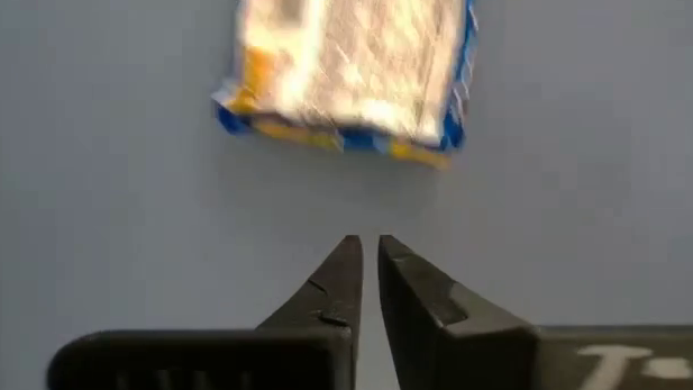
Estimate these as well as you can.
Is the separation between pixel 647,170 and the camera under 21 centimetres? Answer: Yes
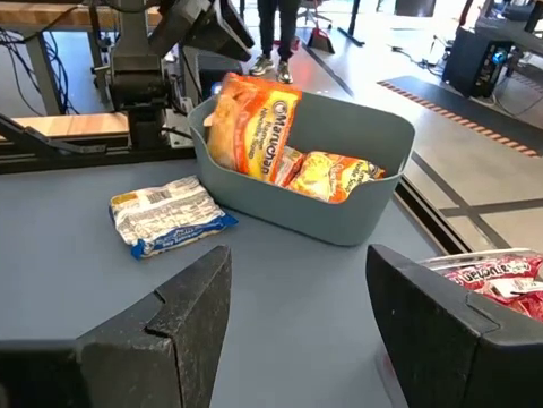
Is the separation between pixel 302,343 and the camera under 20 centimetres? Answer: No
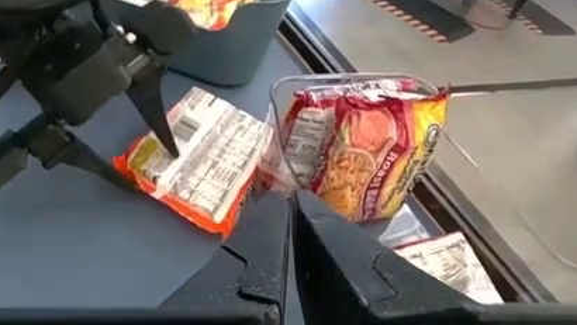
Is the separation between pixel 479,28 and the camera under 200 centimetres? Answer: No
